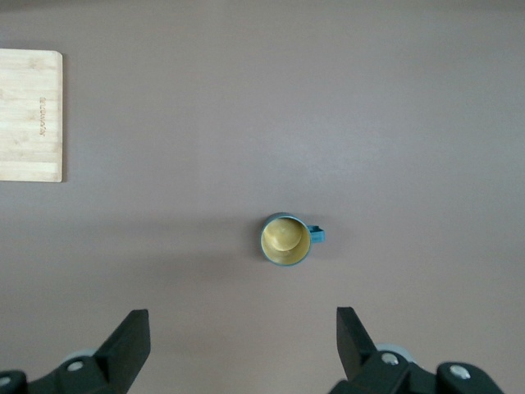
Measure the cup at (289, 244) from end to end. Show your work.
True size: about 8.9 cm
Edge pixels: (280, 265), (300, 219)
Apparent size = sqrt((300 - 280)^2 + (265 - 219)^2) = 50 px
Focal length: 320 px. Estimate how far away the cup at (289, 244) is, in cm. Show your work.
Distance from the camera = focal length * true size / apparent size = 320 * 8.9 / 50 = 57.0 cm
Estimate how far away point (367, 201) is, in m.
0.597
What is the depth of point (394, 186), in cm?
59.5
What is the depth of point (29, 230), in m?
0.604
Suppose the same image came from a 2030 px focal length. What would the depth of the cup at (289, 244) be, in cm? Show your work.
Distance from the camera = focal length * true size / apparent size = 2030 * 8.9 / 50 = 361.3 cm
